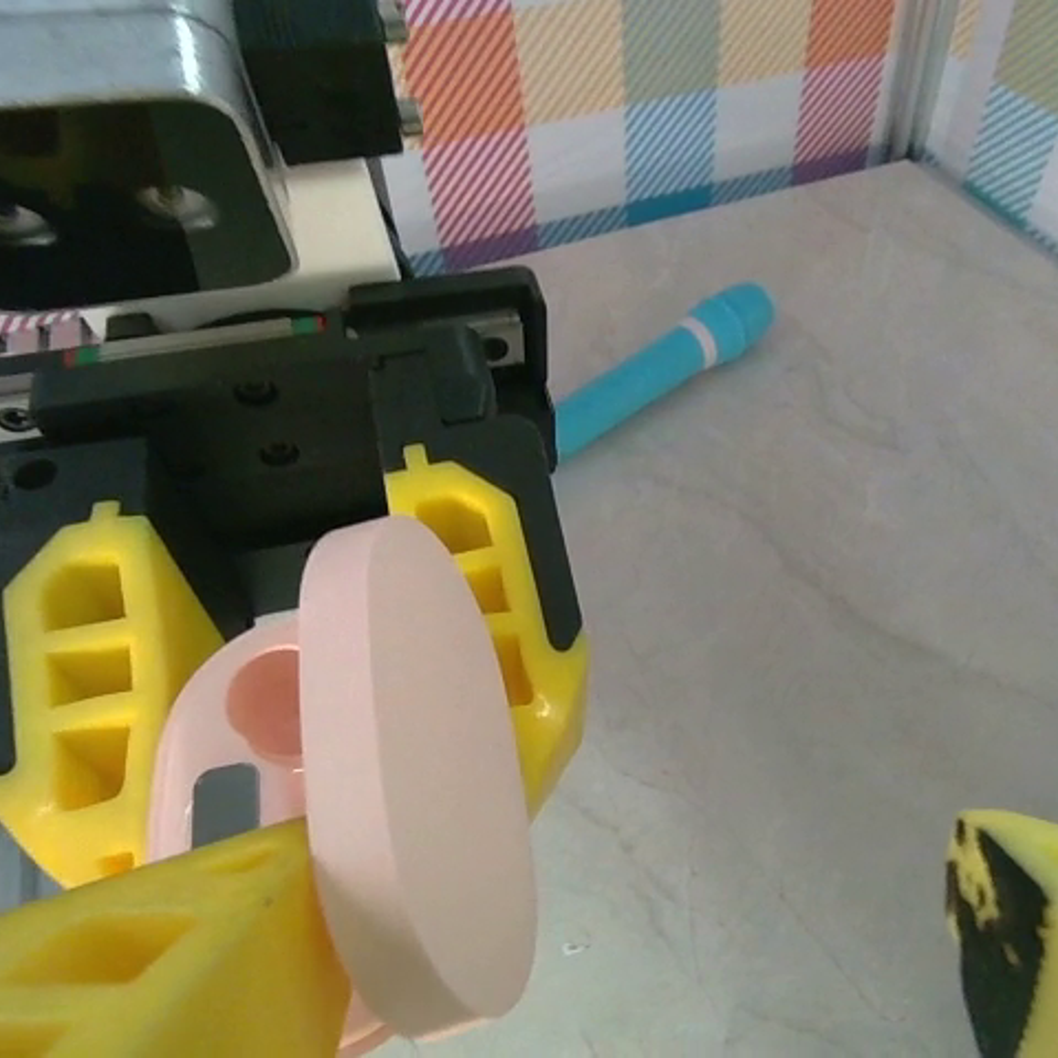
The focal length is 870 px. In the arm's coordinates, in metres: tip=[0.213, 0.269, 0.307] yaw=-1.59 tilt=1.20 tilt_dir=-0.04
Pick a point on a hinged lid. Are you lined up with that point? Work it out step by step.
Hinged lid: at (422, 772)
Going straight down, the gripper lands: below the picture
Gap right in the picture ≈ -0.022 m
Gap up in the picture ≈ 0.002 m
Picture right, in the arm's axes = (cos(yaw), sin(yaw)) = (cos(-1.59), sin(-1.59)) = (-0.019, -1.000)
Picture up, in the arm's axes = (-sin(yaw), cos(yaw)) = (1.000, -0.019)
Move = gap right × picture right + gap up × picture up = -0.022 × (-0.019, -1.000) + 0.002 × (1.000, -0.019) = (0.002, 0.022) m
New position = tip + move = (0.213, 0.269) + (0.002, 0.022) = (0.215, 0.291) m
Distance to move = √(0.002² + 0.022²) = 0.022 m
Lined up (within 0.02 m)? 0.022 ≥ 0.02, so no
